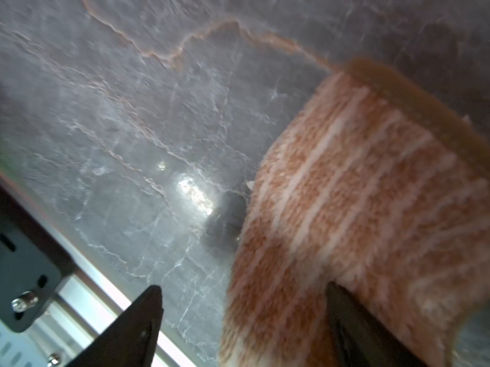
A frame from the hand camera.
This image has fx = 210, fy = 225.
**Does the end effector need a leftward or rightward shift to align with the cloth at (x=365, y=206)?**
right

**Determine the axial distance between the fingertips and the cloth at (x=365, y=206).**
0.5 inches

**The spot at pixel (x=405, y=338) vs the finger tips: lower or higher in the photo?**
lower

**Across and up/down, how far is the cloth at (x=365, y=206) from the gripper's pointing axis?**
2.0 inches right, 1.5 inches up

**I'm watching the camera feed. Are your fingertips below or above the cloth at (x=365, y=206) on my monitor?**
below

